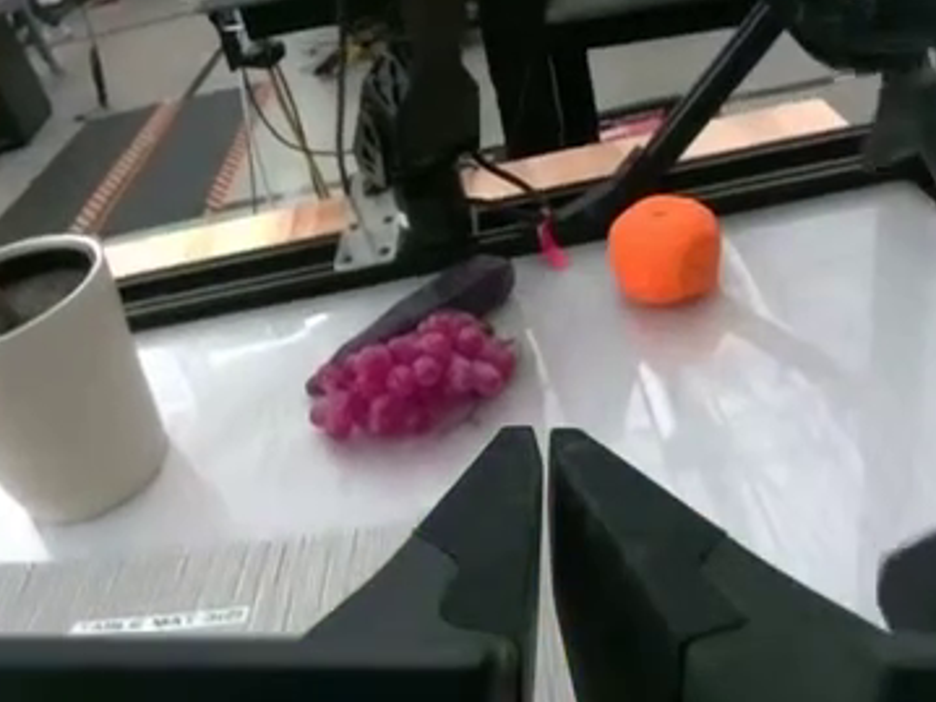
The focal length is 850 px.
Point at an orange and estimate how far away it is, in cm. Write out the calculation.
Pixel: (666, 251)
Edge pixels: (608, 250), (720, 250)
Size in pixels = 720 - 608 = 112 px
Physical size ≈ 7.0 cm
Distance = focal length · physical size / size in pixels = 850 · 7.0 / 112 = 53.1 cm
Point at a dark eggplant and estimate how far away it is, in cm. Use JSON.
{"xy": [439, 301], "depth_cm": 54.9}
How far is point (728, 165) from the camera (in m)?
0.641
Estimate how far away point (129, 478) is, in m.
0.508
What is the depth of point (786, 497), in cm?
40.8
